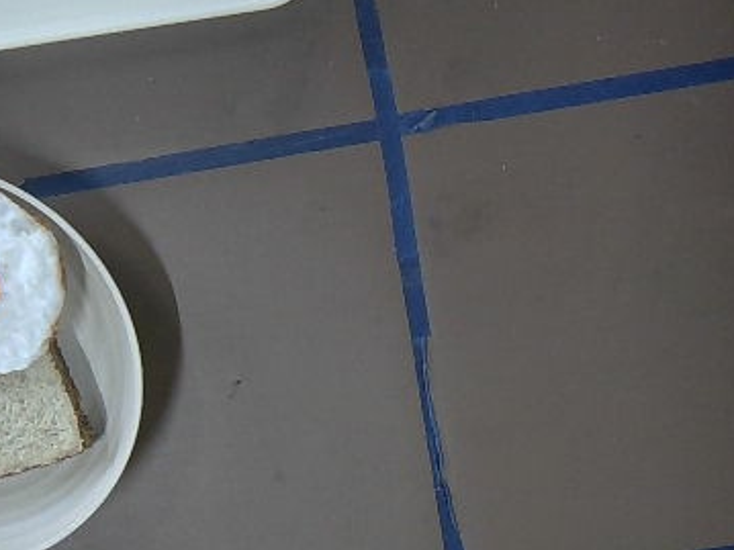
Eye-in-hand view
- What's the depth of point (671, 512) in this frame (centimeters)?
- Looks like 46.6 centimeters.
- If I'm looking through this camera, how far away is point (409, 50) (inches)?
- Maybe 17.3 inches.
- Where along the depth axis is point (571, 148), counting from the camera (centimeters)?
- Looks like 44.1 centimeters.
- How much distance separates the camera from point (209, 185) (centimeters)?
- 45.4 centimeters.
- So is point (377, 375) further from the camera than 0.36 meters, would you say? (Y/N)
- Y.
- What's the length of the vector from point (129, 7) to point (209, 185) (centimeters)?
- It's about 8.6 centimeters.
